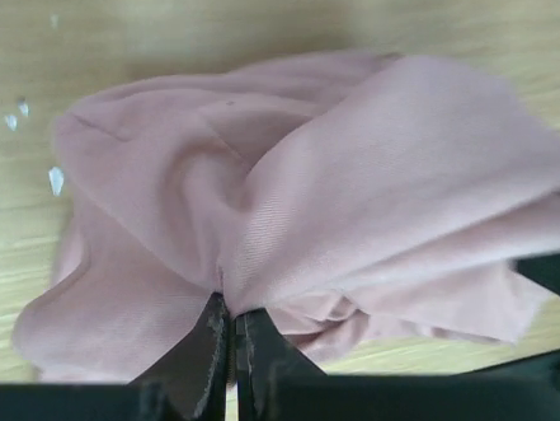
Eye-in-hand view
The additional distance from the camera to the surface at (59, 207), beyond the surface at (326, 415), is 265 mm.
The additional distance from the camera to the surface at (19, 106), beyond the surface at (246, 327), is 163 mm.
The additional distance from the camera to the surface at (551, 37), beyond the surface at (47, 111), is 90 mm.
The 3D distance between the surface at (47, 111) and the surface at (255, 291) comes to 206 mm.
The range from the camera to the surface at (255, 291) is 140 mm.
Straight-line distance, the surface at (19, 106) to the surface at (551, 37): 358 mm.
